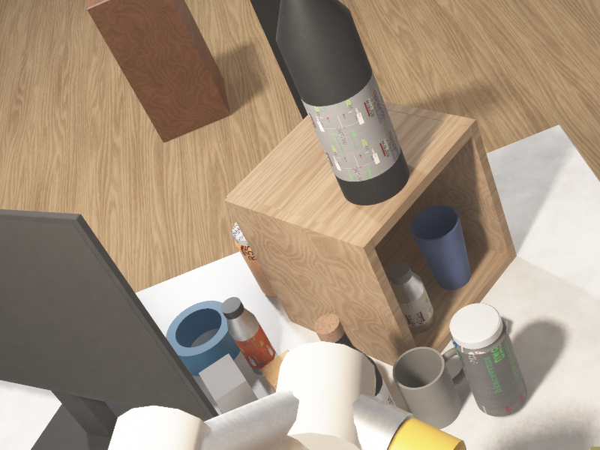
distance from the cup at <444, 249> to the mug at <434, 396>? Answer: About 0.22 m.
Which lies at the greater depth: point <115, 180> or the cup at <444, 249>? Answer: Point <115, 180>.
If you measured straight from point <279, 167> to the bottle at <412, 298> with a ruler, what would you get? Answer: About 0.25 m.
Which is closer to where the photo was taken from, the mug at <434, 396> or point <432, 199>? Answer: The mug at <434, 396>.
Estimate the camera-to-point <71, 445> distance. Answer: About 1.38 m.
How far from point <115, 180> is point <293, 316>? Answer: About 2.03 m.
